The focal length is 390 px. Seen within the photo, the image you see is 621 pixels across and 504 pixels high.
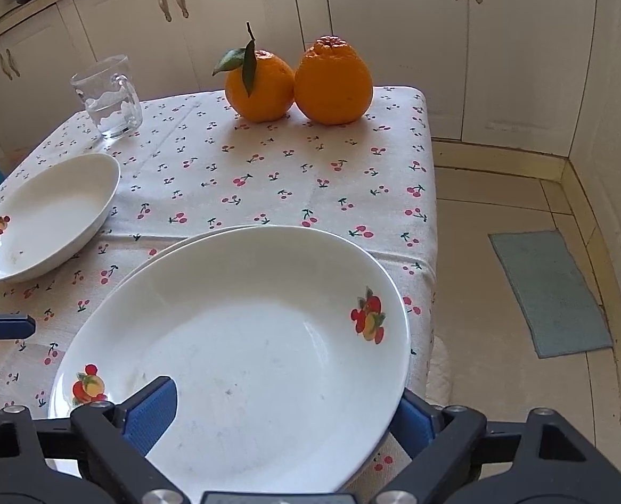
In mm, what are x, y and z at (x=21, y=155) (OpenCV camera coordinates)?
(-1370, -509, 1499)

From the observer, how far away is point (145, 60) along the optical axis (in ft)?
3.753

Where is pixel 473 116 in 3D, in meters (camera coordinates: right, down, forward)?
(0.497, -0.421, 1.091)

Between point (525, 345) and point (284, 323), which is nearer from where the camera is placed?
point (284, 323)

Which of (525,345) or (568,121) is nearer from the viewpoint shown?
(525,345)

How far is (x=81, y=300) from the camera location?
0.265 meters

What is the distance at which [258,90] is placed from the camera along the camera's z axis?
37.9 centimetres

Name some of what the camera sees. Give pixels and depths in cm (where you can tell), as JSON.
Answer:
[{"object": "top plate", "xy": [241, 355], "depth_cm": 18.5}, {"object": "glass mug", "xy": [108, 99]}]

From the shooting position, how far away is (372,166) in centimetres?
33.9

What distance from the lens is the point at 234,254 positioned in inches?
8.27

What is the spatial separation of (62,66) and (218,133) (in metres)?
1.269

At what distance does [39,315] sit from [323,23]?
103.4 cm

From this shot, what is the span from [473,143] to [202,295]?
3.853 feet

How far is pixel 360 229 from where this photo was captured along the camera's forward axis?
0.286 m

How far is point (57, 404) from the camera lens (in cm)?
14.4

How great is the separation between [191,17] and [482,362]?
1216 mm

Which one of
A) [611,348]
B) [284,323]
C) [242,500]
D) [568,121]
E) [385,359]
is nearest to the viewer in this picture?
[242,500]

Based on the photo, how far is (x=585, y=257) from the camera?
91.6cm
